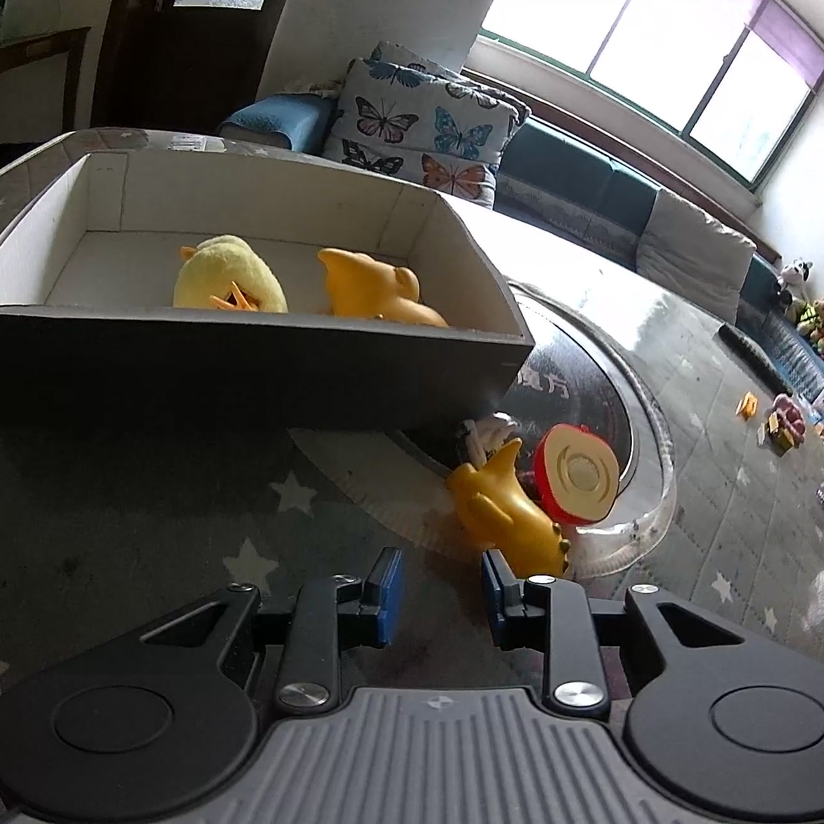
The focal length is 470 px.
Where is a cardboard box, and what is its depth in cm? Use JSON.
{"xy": [236, 374], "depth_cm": 18.3}
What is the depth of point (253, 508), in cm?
19.4
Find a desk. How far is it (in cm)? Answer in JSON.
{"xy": [122, 508], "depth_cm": 16.7}
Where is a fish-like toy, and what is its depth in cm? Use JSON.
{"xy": [506, 508], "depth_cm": 20.3}
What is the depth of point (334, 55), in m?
1.336
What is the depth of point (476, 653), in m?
0.189
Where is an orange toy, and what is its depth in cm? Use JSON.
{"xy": [376, 292], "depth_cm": 25.2}
